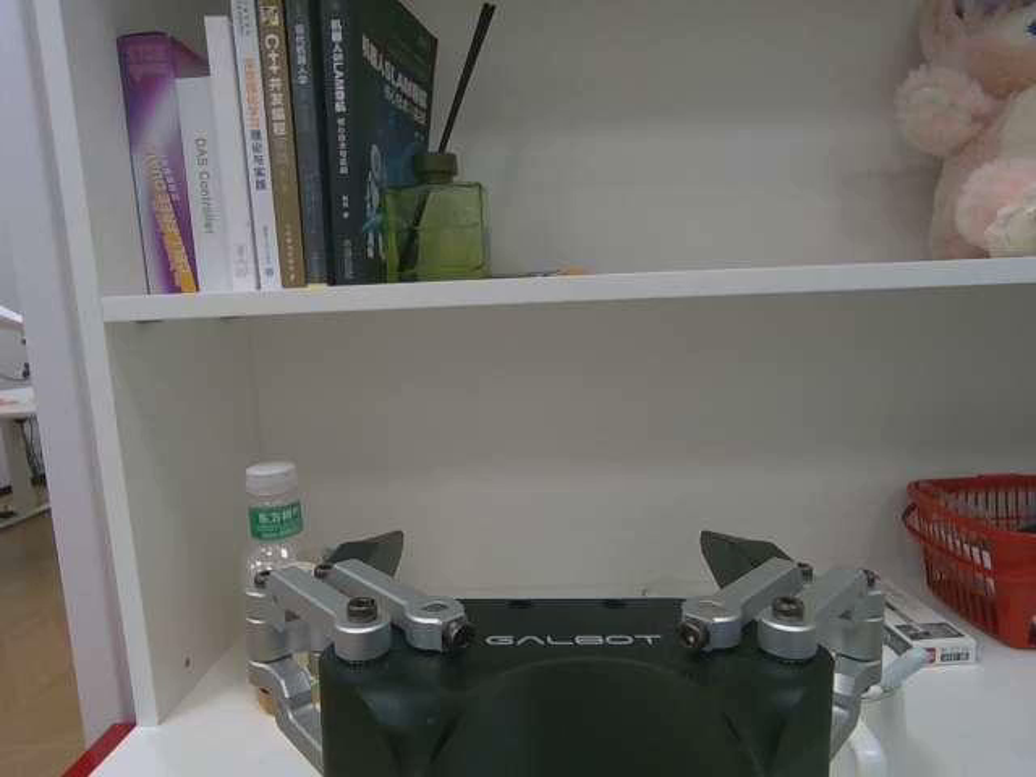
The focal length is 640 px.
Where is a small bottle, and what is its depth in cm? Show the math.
Location: (271, 484)
Edge pixels: (250, 524), (302, 525)
Apparent span = √((302 − 250)² + (525 − 524)²) = 52 px
Physical span ≈ 4.0 cm
Distance = focal length × physical span ÷ apparent span = 640 × 4.0 ÷ 52 = 49.2 cm
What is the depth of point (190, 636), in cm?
56.9
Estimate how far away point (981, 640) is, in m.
0.592
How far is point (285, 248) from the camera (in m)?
0.510
